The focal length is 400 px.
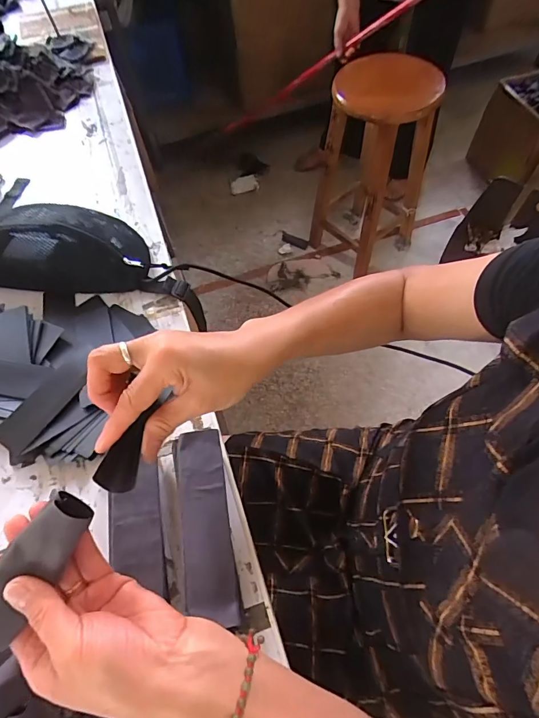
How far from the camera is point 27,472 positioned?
456mm

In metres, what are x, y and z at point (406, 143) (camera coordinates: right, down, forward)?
(0.382, -0.599, 1.098)

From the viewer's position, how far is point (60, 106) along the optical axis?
0.78 meters

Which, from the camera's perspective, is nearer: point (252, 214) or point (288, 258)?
point (288, 258)

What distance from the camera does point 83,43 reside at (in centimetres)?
89.0

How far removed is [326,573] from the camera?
1.766 ft

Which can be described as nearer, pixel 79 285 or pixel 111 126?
pixel 79 285

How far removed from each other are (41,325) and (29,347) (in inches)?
1.44

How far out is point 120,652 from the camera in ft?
0.78

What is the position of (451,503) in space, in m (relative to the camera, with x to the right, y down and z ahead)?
(0.134, 0.106, 0.290)

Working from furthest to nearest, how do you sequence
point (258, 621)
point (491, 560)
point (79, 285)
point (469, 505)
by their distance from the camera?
1. point (79, 285)
2. point (258, 621)
3. point (469, 505)
4. point (491, 560)

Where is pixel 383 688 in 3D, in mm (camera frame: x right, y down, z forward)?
(132, 383, 459)

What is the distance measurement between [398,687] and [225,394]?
43.1 cm

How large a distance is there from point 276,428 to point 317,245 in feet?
2.60

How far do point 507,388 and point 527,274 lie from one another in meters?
0.09

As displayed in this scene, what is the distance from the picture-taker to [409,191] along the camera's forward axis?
1410 millimetres

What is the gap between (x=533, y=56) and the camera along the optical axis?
1855 millimetres

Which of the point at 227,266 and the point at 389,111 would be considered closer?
the point at 389,111

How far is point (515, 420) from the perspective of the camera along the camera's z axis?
0.26 metres

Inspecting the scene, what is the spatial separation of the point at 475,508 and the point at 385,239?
1.40m

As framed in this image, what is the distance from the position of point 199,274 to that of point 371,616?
127.5 cm

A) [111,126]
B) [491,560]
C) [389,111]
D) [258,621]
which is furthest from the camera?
[389,111]

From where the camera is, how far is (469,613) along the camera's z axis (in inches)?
9.69
